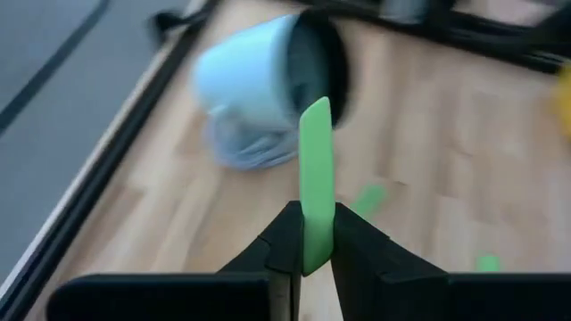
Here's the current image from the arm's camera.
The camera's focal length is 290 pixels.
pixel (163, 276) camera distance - 0.04m.
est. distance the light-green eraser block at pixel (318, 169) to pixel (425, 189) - 0.33m.
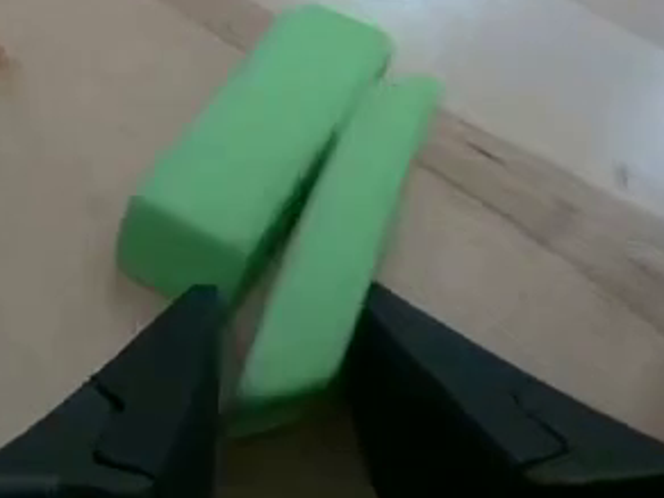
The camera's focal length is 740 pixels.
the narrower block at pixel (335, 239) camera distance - 0.09m.
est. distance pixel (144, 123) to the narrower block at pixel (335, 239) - 0.05m.
